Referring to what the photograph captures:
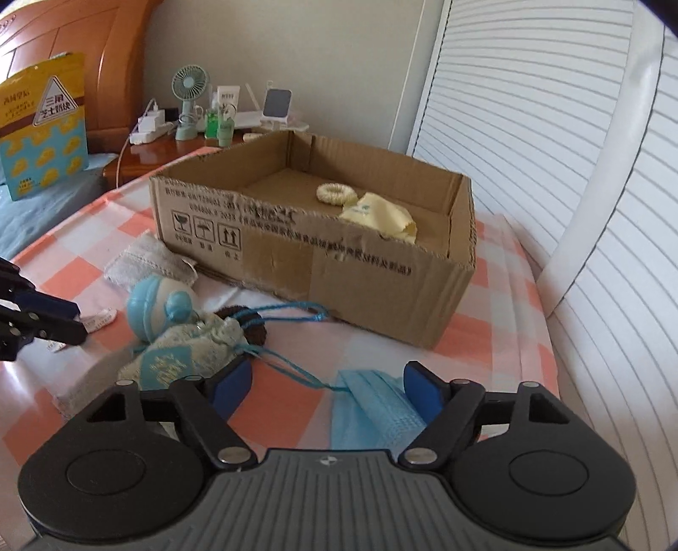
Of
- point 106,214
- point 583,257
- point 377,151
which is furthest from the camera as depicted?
point 377,151

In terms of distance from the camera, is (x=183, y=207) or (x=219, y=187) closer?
(x=183, y=207)

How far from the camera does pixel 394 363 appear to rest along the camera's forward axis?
21.1 cm

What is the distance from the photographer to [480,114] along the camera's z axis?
533 millimetres

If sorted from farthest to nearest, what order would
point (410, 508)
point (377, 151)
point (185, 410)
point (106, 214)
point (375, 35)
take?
1. point (375, 35)
2. point (377, 151)
3. point (106, 214)
4. point (185, 410)
5. point (410, 508)

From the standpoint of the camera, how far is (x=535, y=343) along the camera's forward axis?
241 millimetres

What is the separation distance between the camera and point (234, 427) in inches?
6.34

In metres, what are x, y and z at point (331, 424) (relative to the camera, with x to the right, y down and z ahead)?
(0.002, 0.076, 0.169)

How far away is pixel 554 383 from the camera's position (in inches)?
8.25

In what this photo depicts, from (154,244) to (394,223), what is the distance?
0.230 m

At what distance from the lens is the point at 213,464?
0.053m

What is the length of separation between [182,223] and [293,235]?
10.0 centimetres

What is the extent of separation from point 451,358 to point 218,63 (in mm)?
1015

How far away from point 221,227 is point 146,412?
167 millimetres

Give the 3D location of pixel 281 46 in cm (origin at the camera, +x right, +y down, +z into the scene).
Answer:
(-14.2, -73.3, 73.5)

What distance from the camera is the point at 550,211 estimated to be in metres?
0.361

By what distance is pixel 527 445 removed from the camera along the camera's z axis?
0.174 feet

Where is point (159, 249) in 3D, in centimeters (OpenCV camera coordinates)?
(-13.8, -3.3, 23.1)

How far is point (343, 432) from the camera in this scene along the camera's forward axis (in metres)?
0.162

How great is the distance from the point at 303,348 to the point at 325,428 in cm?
6.1

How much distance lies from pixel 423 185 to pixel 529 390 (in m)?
0.353

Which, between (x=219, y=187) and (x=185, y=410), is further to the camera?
(x=219, y=187)
